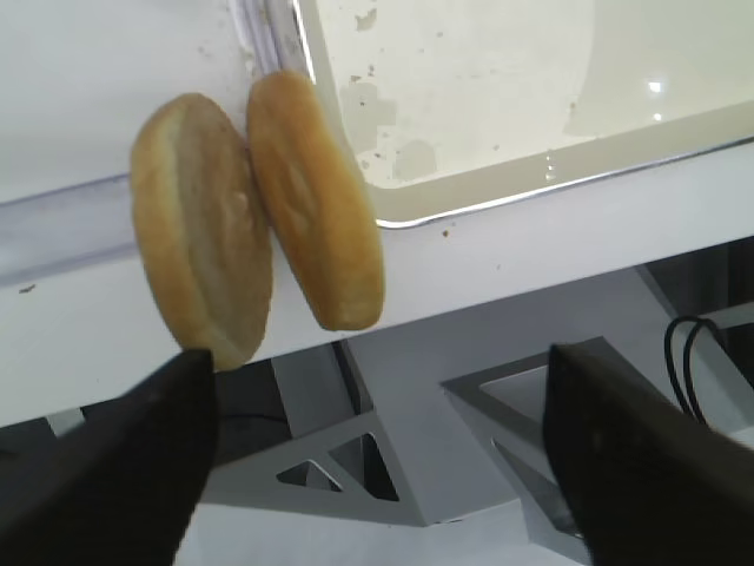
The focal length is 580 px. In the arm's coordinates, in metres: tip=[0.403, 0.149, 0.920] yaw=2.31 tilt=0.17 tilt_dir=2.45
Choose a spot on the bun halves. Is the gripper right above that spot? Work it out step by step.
Bun halves: pixel (253, 217)
Spot straight below the gripper: (349, 290)
Gap right in the picture ≈ -0.027 m
Gap up in the picture ≈ 0.007 m
Picture right, in the arm's axes = (cos(yaw), sin(yaw)) = (cos(2.31), sin(2.31)) = (-0.674, 0.739)
Picture up, in the arm's axes = (-sin(yaw), cos(yaw)) = (-0.739, -0.674)
Move = gap right * picture right + gap up * picture up = -0.027 * (-0.674, 0.739) + 0.007 * (-0.739, -0.674) = (0.013, -0.025) m
New position = tip + move = (0.403, 0.149) + (0.013, -0.025) = (0.416, 0.124) m
Distance to move = sqrt(0.013^2 + (-0.025)^2) = 0.028 m
Lined up (within 0.02 m)? 0.028 >= 0.02, so no
